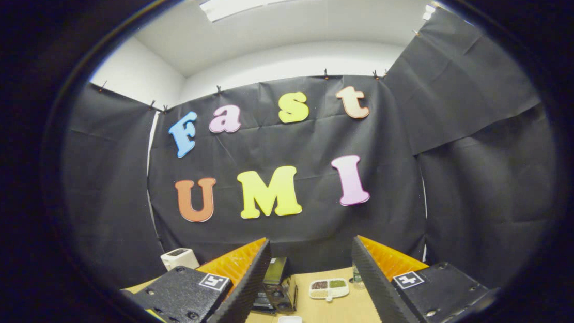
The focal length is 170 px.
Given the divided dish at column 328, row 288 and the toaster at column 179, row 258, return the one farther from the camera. That's the toaster.
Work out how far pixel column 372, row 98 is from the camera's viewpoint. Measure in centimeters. Approximately 100.3 centimeters.
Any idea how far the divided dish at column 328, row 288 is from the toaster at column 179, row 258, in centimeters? approx 77.5 centimeters
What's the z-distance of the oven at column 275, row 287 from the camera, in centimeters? It's 36.6 centimeters away.
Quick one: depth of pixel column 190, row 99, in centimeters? Approximately 121.0 centimeters.
